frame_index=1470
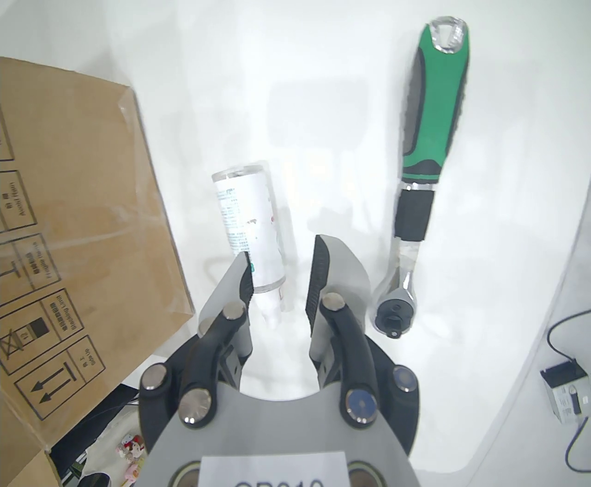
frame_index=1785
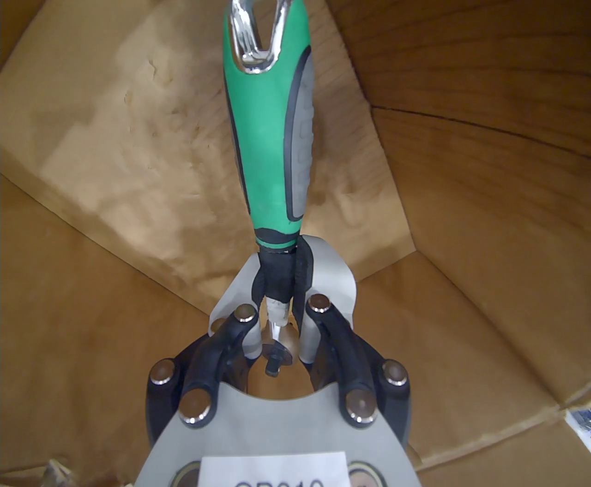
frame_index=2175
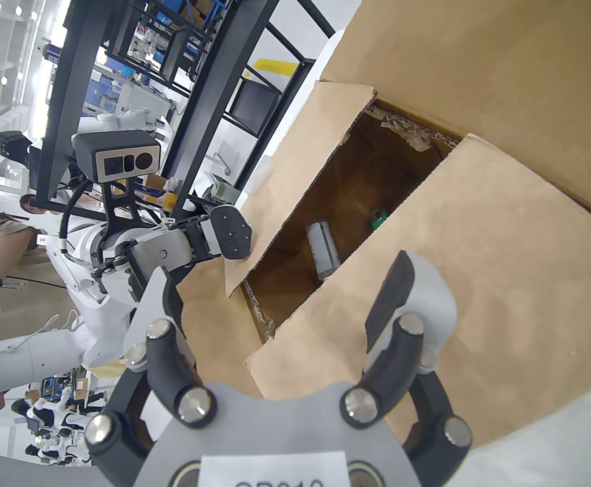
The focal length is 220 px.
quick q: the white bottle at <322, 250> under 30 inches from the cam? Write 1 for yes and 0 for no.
1
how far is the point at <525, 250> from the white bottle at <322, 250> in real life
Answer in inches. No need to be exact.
10 inches
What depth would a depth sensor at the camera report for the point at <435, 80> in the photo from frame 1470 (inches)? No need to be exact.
4 inches
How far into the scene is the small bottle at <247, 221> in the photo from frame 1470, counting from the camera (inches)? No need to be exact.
6 inches
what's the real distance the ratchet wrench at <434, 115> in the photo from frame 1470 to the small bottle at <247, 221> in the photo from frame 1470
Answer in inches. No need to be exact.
5 inches
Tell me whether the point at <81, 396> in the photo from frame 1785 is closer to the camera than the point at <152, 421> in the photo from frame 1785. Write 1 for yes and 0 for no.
0
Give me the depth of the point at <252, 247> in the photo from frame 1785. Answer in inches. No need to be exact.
8 inches
